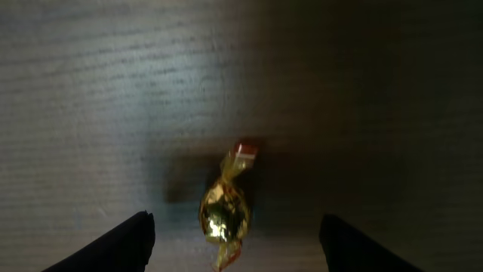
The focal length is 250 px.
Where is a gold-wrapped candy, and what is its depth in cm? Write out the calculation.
Location: (225, 215)
Endpoints: (200, 204), (249, 209)
Size in pixels = √((249 - 200)² + (209 - 204)²) = 49 px
Physical size ≈ 1.9 cm
Distance = focal length × physical size / size in pixels = 250 × 1.9 / 49 = 9.7 cm
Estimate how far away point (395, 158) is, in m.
0.105
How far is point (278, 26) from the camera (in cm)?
8.9
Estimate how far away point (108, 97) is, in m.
0.096
